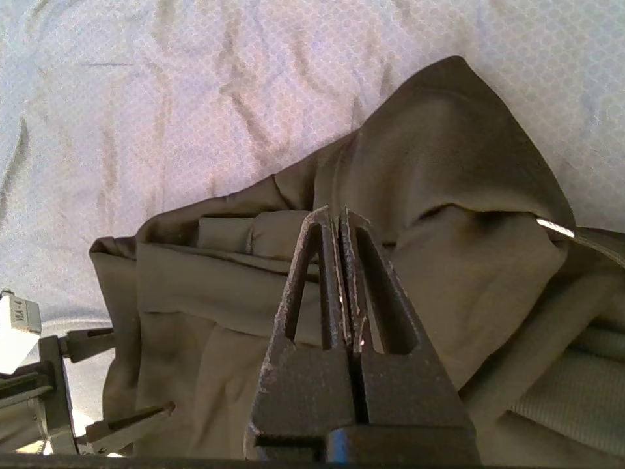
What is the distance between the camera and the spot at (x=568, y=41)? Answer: 27.0 centimeters
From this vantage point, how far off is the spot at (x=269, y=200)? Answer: 34.3 centimeters
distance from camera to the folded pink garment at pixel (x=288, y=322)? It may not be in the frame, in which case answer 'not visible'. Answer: not visible
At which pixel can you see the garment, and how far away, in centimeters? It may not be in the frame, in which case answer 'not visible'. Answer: (x=467, y=261), 19.9 centimeters
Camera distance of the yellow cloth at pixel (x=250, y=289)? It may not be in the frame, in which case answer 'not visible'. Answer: not visible
